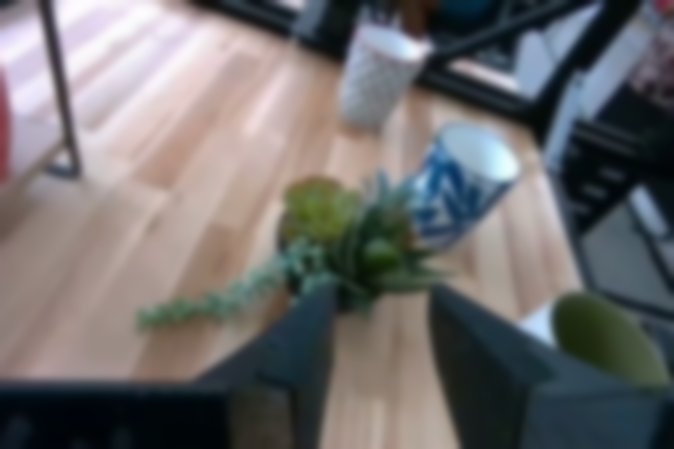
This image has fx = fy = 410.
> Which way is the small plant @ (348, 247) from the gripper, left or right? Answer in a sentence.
Relative to the gripper, the small plant @ (348, 247) is on the left.
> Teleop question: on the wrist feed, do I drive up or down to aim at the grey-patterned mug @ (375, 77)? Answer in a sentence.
To be aimed dead at the grey-patterned mug @ (375, 77), I should move in my camera view up.
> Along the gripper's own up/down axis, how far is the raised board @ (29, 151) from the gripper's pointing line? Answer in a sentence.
In the gripper's frame, the raised board @ (29, 151) sits relative to its pointing line, up or down, at 1.0 centimetres up.
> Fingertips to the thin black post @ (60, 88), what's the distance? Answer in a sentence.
The gap between the jaw tips and the thin black post @ (60, 88) is about 30.8 centimetres.
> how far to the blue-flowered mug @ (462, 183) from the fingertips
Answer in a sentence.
From the end effector fingertips to the blue-flowered mug @ (462, 183) it is 26.7 centimetres.
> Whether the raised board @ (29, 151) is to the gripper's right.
no
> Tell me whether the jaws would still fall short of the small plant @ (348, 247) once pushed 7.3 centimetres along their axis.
yes
